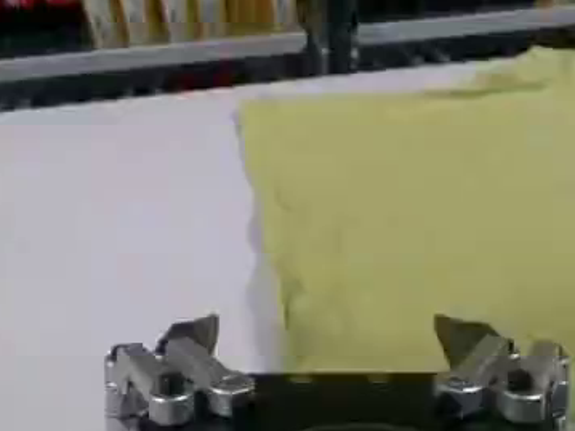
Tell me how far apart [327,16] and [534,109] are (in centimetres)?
57.9

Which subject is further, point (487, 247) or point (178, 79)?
point (178, 79)

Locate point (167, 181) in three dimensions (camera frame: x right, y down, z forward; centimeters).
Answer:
(-9.6, -2.7, 42.6)

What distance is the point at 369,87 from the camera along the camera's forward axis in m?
0.585

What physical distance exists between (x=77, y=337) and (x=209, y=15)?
35.84 inches

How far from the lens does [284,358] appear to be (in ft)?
0.865

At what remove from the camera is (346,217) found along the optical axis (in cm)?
36.5

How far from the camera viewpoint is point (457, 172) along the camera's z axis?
16.05 inches

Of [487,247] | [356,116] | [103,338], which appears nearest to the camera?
[103,338]

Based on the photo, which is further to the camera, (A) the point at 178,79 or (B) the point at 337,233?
(A) the point at 178,79

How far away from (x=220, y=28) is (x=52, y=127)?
0.622 metres

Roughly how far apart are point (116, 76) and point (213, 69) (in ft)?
0.770

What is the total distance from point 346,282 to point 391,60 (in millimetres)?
1134

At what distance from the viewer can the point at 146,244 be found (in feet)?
1.161

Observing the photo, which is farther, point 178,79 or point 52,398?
point 178,79

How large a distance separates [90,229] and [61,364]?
4.90 inches

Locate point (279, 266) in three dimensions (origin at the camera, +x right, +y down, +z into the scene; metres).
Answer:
(-0.005, 0.031, 0.324)

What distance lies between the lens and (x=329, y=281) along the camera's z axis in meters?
0.309

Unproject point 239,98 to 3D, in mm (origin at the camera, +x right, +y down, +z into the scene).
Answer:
(-52, -128, 576)

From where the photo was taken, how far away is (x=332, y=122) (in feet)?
1.653

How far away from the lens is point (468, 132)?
46.9 centimetres

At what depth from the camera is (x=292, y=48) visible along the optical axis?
3.596 feet

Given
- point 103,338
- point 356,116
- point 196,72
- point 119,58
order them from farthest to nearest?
point 196,72 > point 119,58 > point 356,116 > point 103,338
